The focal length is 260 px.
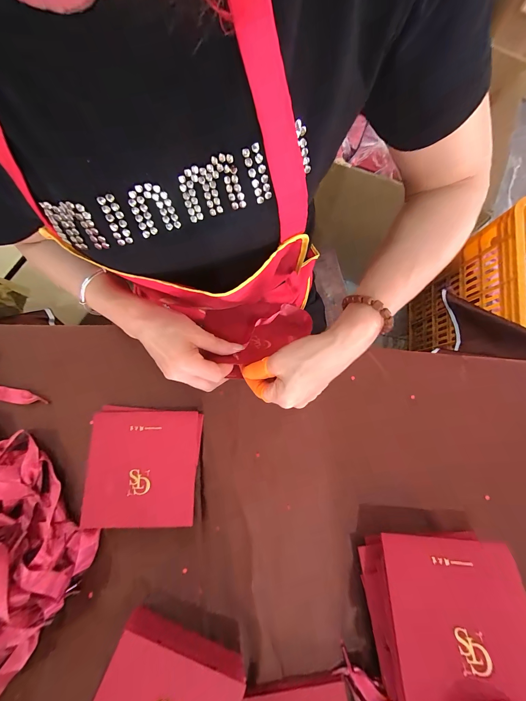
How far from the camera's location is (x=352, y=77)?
15.9 centimetres

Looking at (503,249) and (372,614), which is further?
(503,249)

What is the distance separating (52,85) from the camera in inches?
5.50

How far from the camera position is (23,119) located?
144mm

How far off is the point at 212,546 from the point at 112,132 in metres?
0.433

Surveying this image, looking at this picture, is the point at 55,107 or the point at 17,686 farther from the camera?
the point at 17,686

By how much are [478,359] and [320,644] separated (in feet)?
1.392

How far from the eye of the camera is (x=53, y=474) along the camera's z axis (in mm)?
352

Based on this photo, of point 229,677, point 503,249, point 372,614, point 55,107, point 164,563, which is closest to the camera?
point 55,107

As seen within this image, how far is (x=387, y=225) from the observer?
1.980 feet

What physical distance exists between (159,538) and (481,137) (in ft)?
1.809

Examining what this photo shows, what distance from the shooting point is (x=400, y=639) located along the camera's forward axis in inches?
10.03

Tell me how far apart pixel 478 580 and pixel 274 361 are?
320 millimetres

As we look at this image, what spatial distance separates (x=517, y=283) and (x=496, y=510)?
17.14 inches

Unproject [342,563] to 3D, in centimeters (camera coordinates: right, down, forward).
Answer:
(10.3, 27.4, 33.8)

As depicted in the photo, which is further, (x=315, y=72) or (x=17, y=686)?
(x=17, y=686)

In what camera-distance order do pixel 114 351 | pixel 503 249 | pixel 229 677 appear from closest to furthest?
pixel 229 677
pixel 114 351
pixel 503 249

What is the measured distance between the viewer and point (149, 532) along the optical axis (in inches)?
13.75

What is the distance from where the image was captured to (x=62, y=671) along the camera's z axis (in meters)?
0.320

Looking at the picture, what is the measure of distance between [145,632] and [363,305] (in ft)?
1.345

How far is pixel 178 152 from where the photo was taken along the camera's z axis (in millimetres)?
170

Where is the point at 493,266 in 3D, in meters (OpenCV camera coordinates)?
(0.567, -0.206, 0.646)

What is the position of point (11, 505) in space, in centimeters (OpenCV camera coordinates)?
(-32.9, 20.3, 34.4)
